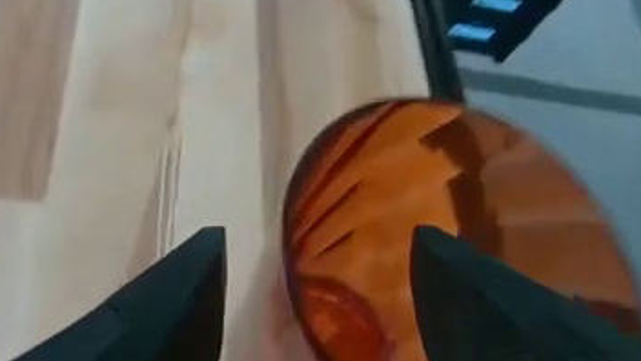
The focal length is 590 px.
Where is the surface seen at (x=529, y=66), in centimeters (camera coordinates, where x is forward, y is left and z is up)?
(151.5, -52.1, 28.8)

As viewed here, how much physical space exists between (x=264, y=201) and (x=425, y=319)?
15.9cm

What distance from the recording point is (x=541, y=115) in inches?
56.69

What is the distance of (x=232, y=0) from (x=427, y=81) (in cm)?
11.2

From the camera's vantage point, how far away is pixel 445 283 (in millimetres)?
92

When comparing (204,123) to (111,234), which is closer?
(111,234)

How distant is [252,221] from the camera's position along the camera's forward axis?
0.247 m

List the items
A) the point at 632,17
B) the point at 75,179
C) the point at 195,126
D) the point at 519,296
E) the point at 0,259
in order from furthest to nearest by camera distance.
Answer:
the point at 632,17, the point at 195,126, the point at 75,179, the point at 0,259, the point at 519,296

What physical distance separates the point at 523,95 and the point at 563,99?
12.0 centimetres

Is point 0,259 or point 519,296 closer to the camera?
point 519,296

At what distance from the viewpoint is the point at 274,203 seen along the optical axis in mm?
256

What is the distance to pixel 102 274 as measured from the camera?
0.708 ft

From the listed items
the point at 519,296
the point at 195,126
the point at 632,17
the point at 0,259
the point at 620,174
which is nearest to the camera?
the point at 519,296

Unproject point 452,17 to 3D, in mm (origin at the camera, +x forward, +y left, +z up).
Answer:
(560, -123, 154)

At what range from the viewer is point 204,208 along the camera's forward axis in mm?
242

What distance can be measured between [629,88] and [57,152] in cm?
167.9

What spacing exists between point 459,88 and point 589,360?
0.277 meters

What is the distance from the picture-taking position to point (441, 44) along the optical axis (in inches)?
13.37

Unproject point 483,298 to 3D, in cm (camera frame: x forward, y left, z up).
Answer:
(8.1, -2.1, -1.5)

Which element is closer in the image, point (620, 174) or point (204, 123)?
point (204, 123)

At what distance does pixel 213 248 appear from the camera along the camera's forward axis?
9.3cm

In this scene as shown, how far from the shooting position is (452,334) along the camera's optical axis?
90 millimetres
